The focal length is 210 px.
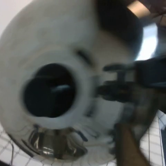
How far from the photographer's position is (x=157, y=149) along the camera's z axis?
67.7 centimetres

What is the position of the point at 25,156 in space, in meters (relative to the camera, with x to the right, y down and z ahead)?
(-0.159, 0.202, 0.563)

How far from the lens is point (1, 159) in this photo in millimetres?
540

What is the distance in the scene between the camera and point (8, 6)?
0.69 m

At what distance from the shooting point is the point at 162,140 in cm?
72.4

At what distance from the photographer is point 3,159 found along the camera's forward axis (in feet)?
1.78

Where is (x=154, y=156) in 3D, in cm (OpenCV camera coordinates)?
(21.7, 22.4, 64.5)

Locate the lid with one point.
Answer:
[30, 51]

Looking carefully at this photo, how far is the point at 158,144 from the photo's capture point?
696 mm

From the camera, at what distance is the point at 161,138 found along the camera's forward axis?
732mm

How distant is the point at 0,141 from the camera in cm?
59.1
